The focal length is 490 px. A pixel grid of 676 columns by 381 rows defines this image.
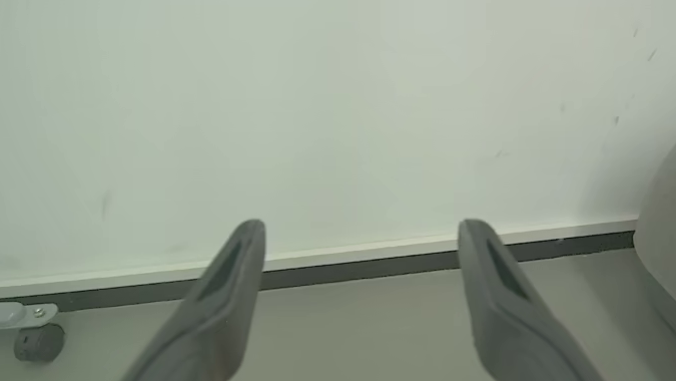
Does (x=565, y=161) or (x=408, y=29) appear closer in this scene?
(x=408, y=29)

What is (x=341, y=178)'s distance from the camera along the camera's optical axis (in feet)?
2.403

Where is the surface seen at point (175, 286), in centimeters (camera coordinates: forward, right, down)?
(79.1, -26.1, 15.5)

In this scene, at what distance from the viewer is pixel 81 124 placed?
0.649m

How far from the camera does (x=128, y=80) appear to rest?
2.065 ft

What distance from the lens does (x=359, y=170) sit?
0.729 meters

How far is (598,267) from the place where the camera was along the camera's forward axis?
2.675 feet

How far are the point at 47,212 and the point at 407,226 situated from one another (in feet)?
1.758

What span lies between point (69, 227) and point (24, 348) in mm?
180

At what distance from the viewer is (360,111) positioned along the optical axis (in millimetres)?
683

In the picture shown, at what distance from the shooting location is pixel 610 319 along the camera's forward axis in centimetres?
71.8

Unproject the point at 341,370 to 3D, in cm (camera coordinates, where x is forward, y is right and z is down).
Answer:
(68.1, 0.5, 25.7)

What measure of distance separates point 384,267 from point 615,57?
475mm

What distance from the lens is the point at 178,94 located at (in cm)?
64.5

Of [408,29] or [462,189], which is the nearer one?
[408,29]

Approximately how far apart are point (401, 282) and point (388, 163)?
22.3 centimetres

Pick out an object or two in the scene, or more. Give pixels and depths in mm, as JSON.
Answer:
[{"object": "grey floor", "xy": [338, 357], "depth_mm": 699}, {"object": "white skirting board", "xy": [116, 277], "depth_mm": 766}, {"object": "black caster", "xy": [39, 342], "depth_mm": 688}, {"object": "plain white wall", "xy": [318, 37], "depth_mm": 629}]
